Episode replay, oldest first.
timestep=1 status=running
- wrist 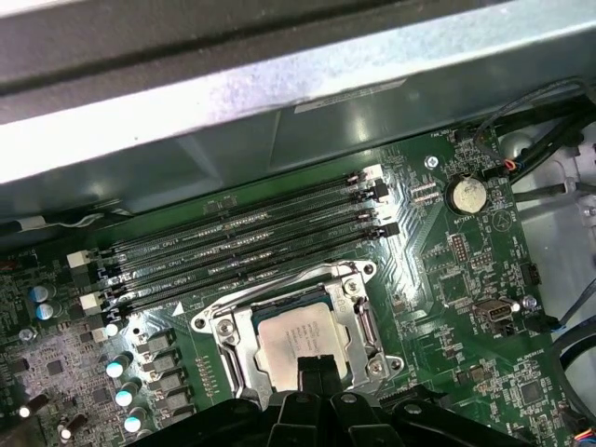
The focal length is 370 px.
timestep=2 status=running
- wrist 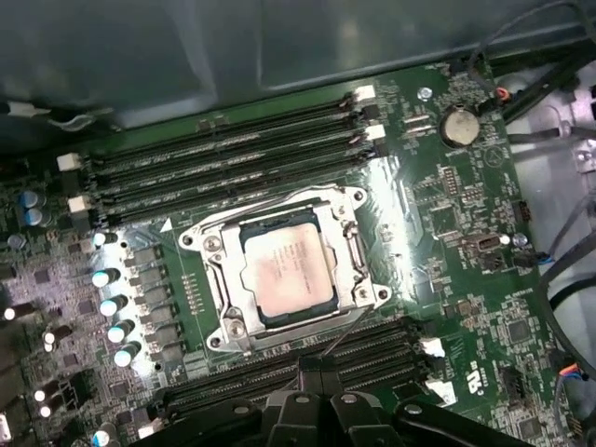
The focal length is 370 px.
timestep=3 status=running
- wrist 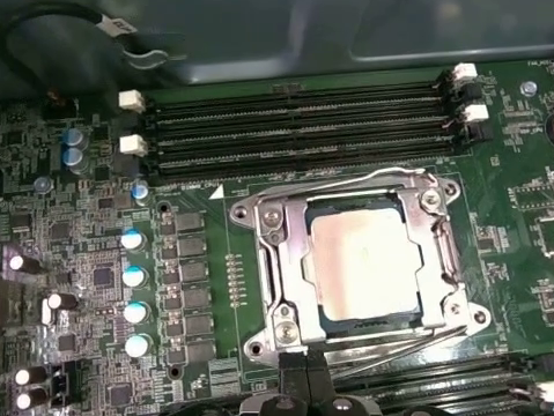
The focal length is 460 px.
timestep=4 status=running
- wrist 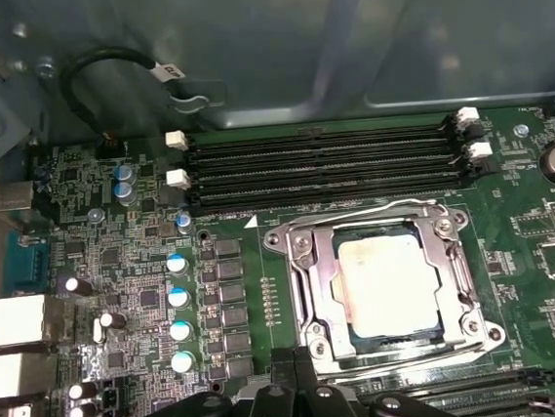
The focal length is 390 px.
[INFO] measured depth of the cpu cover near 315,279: 173 mm
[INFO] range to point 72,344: 159 mm
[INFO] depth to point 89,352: 159 mm
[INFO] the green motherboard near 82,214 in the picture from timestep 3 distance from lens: 191 mm
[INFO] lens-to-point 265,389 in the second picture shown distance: 191 mm
